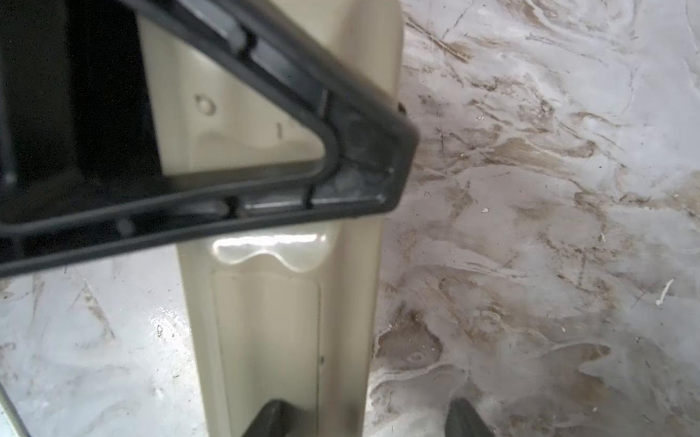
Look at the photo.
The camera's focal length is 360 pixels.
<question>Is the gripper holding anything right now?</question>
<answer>It doesn't appear to be, as the dark fingertips at the bottom edge look apart with nothing clearly clamped between them.</answer>
<question>Pixel <620, 352> is how far from the camera in centimetres? Answer in a sentence.</question>
<answer>Its depth is about 19.3 cm.</answer>
<question>For this image, determine the depth of pixel <635, 347>. Measure in centimetres. Tell me briefly.</question>
<answer>Approximately 19.3 cm.</answer>
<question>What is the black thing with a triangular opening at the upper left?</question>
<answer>It looks like a black plastic frame or bracket with ribbed edges, though its exact purpose isn't clear.</answer>
<question>Say how far pixel <682, 67> is from the marbled table at <638, 230>. Measure in centimetres. Tell me briefly.</question>
<answer>Around 12.0 cm, point to point.</answer>
<question>Measured from the camera, is the marbled table at <638, 230> farther than pixel <280, 431>?</question>
<answer>yes</answer>
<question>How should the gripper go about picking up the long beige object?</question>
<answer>Close the fingers across its narrow width on its long sides, keeping clear of the black frame that overlaps it in view.</answer>
